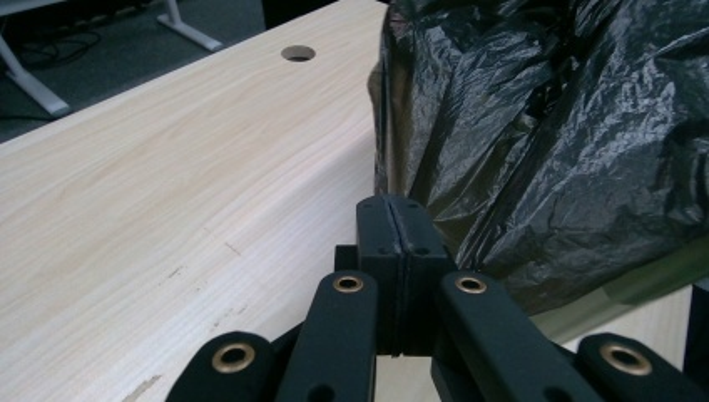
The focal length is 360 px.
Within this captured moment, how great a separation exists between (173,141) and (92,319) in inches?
7.74

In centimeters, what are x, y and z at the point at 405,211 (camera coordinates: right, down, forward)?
(1.5, 0.3, 10.5)

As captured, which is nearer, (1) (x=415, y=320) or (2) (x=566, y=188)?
(1) (x=415, y=320)

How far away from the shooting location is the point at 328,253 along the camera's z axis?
309mm

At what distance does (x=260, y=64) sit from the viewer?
19.69 inches

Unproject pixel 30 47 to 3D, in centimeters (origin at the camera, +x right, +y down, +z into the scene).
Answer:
(-155.6, -73.8, 173.5)

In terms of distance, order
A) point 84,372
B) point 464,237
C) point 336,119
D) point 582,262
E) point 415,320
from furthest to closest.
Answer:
point 336,119 > point 84,372 > point 464,237 > point 582,262 > point 415,320

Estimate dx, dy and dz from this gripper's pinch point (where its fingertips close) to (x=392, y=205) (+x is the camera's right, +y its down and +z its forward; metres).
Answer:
(0.002, -0.006, 0.001)

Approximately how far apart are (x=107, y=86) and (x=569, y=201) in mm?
1912

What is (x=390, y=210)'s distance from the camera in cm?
11.0

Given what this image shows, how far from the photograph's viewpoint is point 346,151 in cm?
39.6

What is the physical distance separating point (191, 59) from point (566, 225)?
6.433 ft

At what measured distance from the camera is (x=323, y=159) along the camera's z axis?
384 mm

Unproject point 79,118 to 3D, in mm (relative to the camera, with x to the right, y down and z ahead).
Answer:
(-308, -93, 403)

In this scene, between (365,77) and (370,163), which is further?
(365,77)

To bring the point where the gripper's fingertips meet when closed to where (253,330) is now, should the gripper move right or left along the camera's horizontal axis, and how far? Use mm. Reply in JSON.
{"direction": "left", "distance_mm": 83}

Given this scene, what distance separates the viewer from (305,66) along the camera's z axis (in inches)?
19.90

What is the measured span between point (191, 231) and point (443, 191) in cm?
23.8

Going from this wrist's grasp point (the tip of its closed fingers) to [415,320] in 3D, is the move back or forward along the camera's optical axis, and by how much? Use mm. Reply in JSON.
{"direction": "back", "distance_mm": 31}

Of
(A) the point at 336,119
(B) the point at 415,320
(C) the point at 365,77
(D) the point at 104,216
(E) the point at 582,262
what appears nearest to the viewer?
(B) the point at 415,320

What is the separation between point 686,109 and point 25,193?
0.464 metres

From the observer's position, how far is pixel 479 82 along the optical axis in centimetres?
16.7

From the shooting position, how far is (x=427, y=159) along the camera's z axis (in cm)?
16.9

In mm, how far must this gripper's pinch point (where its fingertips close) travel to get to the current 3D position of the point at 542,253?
65

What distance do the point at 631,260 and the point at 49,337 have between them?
1.120ft

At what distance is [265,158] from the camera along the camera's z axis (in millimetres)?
380
